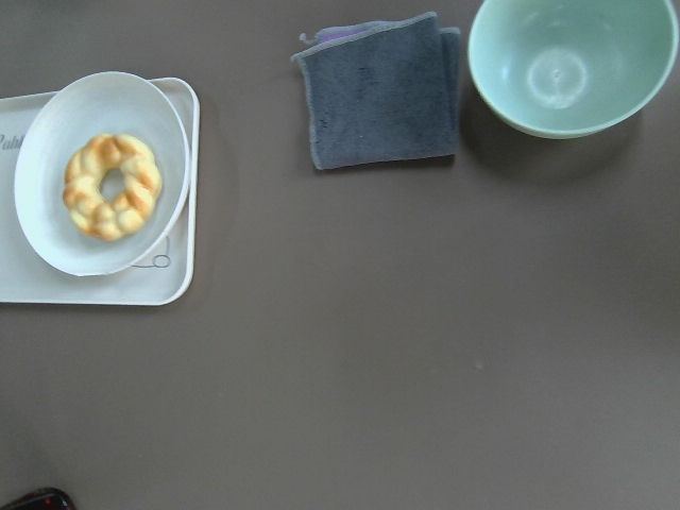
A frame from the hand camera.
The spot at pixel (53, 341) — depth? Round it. ~19in.
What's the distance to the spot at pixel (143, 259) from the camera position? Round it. ~18in.
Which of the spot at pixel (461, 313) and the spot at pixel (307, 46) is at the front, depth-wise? The spot at pixel (461, 313).
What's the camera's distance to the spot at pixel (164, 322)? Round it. ~18in.
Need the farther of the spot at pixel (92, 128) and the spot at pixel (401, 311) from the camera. The spot at pixel (92, 128).
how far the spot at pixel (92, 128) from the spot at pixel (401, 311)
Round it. ~14in.
